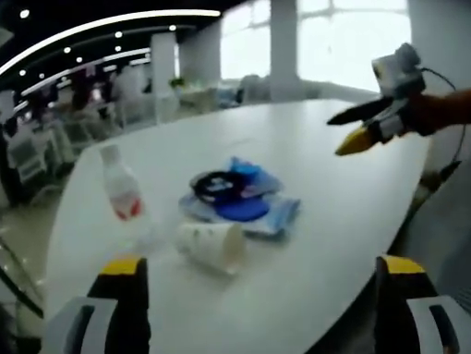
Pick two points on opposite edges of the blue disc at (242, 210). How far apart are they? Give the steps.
True span: about 9.7 cm
Endpoints: (217, 213), (269, 207)
Apparent span = sqrt((269 - 217)^2 + (213 - 207)^2) = 52 px
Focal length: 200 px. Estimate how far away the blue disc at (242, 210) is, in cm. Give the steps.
Depth = focal length * true span / apparent span = 200 * 9.7 / 52 = 37.3 cm
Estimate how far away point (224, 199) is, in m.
0.37
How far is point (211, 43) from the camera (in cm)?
416.5
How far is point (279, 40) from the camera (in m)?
2.77
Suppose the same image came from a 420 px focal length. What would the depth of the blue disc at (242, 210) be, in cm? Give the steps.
Depth = focal length * true span / apparent span = 420 * 9.7 / 52 = 78.3 cm
